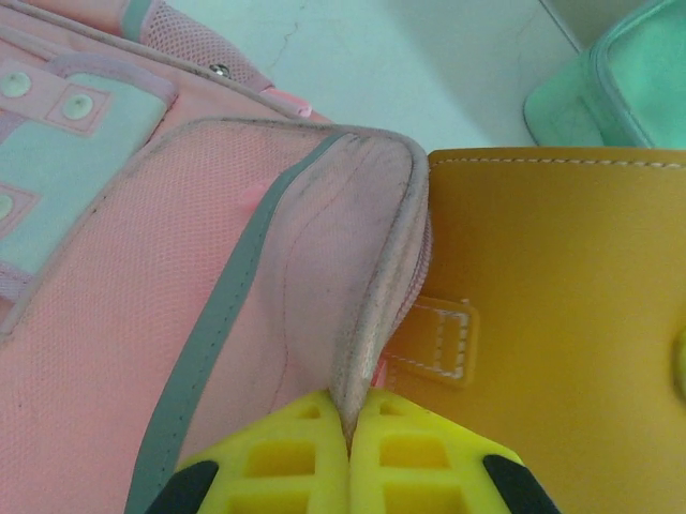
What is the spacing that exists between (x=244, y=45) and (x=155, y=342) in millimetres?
274

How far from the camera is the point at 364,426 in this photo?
0.073m

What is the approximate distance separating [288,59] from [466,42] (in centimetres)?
18.8

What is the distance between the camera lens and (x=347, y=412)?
0.079 metres

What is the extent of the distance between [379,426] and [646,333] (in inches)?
2.94

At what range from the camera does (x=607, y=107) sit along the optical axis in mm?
339

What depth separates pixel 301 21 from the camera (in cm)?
36.8

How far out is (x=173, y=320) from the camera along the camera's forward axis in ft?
0.569

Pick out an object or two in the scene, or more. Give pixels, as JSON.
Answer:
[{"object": "pouch", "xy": [556, 300]}, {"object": "bag", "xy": [161, 278]}]

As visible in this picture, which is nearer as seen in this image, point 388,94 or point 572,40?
point 388,94

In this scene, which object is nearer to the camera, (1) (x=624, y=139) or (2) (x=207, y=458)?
(2) (x=207, y=458)

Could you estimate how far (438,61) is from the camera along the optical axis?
1.322ft

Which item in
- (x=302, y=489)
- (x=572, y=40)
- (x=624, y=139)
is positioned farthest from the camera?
(x=572, y=40)

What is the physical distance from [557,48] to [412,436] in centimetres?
51.5

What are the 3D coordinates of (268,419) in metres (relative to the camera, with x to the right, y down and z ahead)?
(-0.014, 0.030, 0.077)

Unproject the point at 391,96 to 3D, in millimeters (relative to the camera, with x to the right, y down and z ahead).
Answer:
(43, -143, 377)

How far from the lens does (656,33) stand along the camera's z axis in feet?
1.211

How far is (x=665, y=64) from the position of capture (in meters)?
0.364
